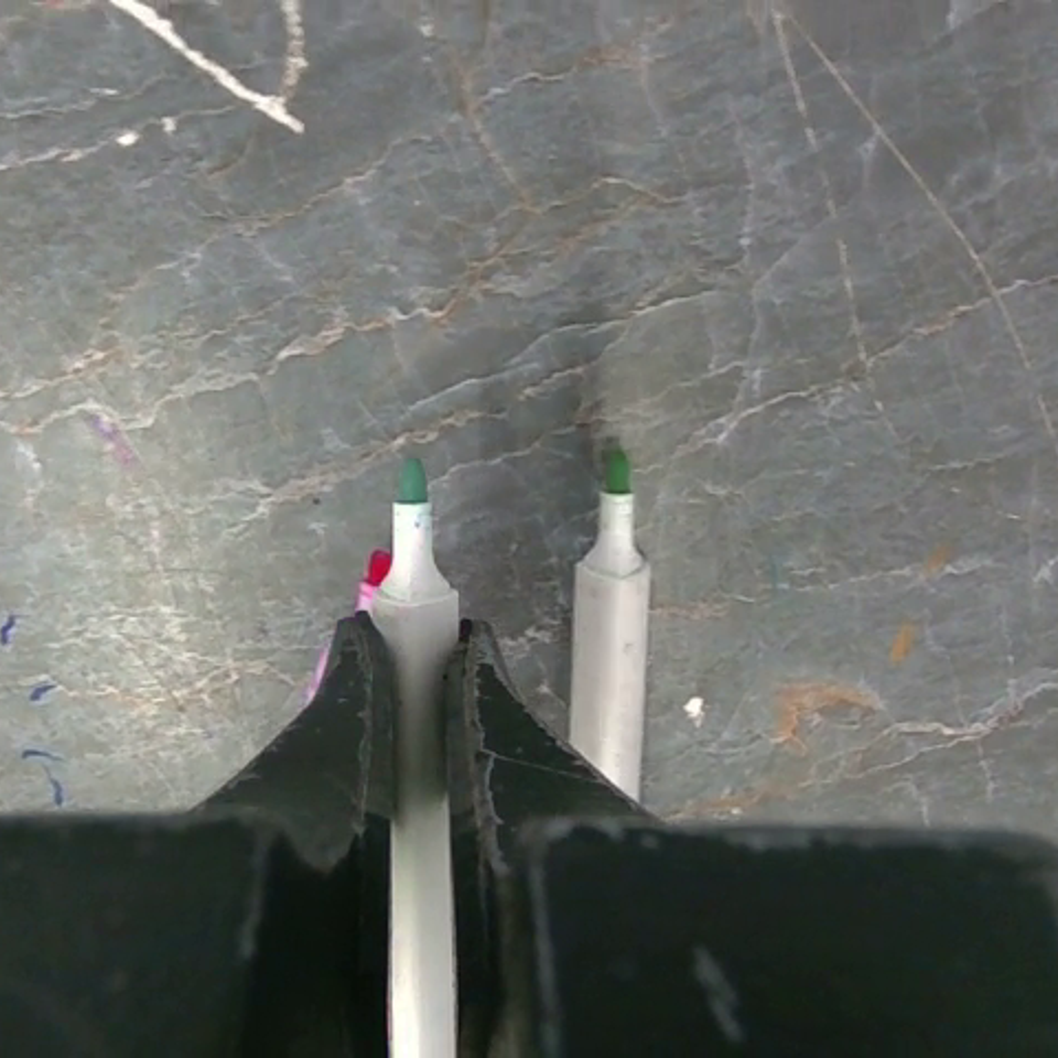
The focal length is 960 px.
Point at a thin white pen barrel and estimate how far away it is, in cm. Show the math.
Pixel: (609, 574)
Edge pixels: (574, 644), (646, 647)
Size in pixels = sqrt((646 - 574)**2 + (647 - 644)**2) = 72 px
Physical size ~ 1.3 cm
Depth = focal length * physical size / size in pixels = 960 * 1.3 / 72 = 17.3 cm
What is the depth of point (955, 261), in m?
0.152
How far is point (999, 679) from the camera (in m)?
0.171
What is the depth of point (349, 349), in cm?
16.0
